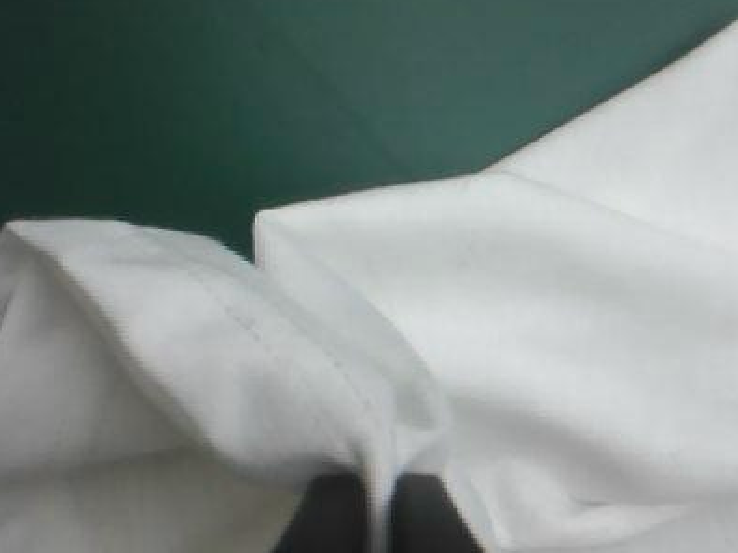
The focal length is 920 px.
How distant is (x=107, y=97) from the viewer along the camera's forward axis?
0.197 metres

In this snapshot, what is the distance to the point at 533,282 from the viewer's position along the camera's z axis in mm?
198

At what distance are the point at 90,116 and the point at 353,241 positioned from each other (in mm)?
62

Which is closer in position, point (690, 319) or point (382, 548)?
point (382, 548)

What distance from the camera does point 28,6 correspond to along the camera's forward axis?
195 mm

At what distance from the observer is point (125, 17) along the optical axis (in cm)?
19.6

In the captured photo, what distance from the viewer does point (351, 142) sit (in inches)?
7.95

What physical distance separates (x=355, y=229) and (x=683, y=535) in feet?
0.341

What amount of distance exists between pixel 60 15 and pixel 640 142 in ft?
0.415

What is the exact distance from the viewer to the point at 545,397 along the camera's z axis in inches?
7.77

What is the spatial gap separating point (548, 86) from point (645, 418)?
0.249 ft

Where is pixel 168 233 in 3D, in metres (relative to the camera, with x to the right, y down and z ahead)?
(-0.042, -0.009, 0.195)

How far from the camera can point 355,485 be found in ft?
0.365

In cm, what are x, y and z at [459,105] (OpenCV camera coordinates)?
(2.0, -3.8, 20.3)

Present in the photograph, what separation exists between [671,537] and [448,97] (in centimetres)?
11.2

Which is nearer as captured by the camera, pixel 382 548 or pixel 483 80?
pixel 382 548

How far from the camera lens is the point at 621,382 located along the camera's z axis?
202 mm

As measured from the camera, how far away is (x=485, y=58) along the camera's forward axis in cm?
20.3

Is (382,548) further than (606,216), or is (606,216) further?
(606,216)

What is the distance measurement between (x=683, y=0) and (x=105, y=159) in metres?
0.131

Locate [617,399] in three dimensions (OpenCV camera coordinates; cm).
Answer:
(5.4, 2.7, 20.1)
